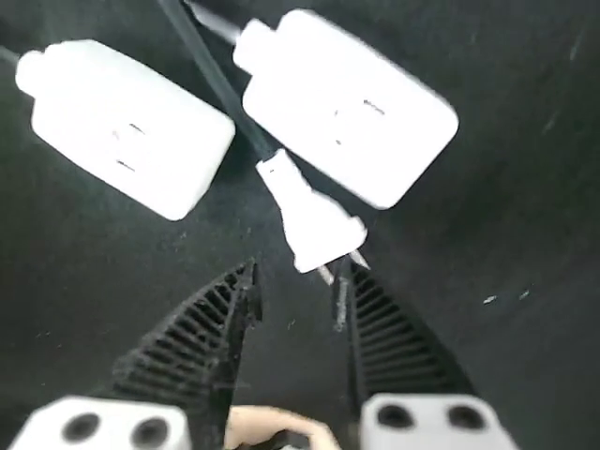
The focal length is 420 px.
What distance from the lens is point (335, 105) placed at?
10.0 cm

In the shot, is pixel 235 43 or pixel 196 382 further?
pixel 235 43

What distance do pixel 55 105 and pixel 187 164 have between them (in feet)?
0.12

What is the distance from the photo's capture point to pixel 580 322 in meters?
0.16

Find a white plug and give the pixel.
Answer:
(314, 220)

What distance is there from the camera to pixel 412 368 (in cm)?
8.8

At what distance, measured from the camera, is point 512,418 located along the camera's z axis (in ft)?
0.63

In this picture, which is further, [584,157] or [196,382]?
[584,157]

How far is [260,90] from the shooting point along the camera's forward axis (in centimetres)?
10.2

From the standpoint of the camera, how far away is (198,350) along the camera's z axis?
95mm

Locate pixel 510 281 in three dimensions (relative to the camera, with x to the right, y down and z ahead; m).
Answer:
(0.077, 0.023, 0.153)

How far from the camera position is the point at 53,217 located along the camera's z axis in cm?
14.9

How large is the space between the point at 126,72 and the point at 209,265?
2.86 inches

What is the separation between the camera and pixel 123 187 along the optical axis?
11.8 centimetres

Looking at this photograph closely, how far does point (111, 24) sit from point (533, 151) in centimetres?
12.6

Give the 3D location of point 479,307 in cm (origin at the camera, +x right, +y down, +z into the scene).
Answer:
(6.9, 3.3, 16.0)

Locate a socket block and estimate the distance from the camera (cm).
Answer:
(126, 127), 11.0 cm

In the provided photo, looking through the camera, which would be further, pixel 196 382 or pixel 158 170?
pixel 158 170

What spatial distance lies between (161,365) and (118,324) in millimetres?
96
